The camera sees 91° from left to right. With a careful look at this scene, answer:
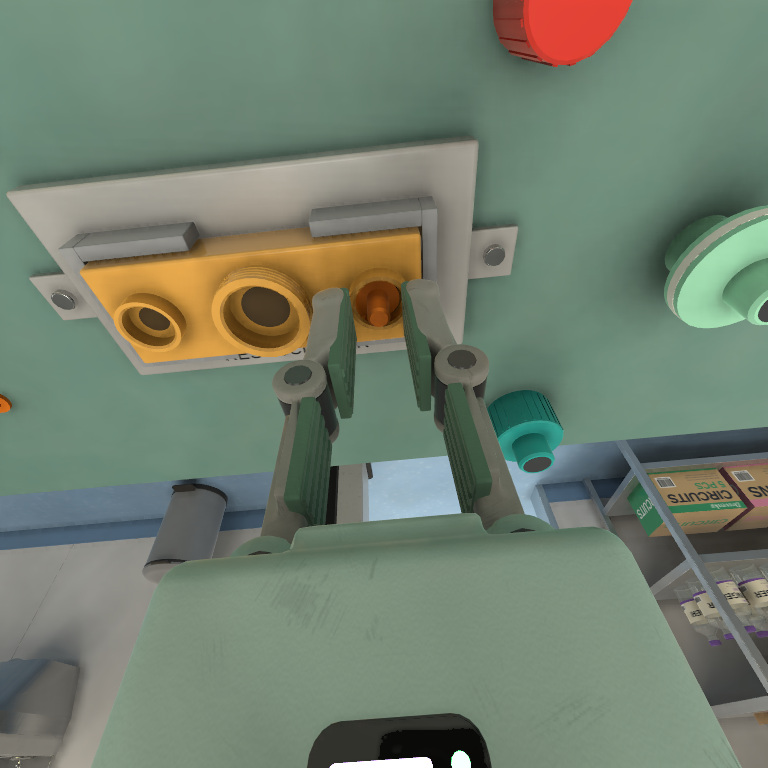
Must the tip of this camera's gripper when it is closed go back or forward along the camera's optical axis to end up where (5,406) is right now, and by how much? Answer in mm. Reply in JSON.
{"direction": "forward", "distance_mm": 93}

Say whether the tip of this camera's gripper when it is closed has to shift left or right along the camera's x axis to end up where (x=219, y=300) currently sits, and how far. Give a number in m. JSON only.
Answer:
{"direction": "left", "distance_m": 0.061}

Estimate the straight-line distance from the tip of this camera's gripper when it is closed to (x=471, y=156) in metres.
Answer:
0.07

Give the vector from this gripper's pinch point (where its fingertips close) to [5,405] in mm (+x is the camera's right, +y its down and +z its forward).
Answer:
(-230, 31, 93)

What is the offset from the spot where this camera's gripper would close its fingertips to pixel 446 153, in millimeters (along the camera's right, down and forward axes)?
(25, -67, 3)

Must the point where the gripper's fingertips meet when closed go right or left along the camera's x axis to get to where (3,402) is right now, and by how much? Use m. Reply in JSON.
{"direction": "left", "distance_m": 0.229}

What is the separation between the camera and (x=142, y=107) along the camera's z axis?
132 mm

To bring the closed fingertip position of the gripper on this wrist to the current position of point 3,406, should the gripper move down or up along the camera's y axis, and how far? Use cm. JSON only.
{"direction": "down", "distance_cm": 3.2}

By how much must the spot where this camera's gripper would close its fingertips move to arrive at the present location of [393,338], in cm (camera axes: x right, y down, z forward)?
(0.6, -0.3, 3.8)

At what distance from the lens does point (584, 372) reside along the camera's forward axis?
0.24 meters

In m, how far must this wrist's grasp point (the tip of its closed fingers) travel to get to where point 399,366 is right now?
0.09

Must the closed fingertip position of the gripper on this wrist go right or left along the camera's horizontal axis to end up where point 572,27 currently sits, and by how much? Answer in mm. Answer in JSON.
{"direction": "right", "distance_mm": 52}

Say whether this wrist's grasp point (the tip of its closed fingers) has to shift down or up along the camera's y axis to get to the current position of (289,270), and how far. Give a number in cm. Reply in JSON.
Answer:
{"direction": "up", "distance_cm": 2.7}

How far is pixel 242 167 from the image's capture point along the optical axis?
0.454 feet

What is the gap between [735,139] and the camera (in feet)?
0.49

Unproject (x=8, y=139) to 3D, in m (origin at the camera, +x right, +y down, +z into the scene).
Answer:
(-0.138, -0.090, 0.137)

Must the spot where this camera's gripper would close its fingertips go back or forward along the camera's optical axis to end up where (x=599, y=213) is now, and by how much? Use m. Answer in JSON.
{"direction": "forward", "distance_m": 0.031}
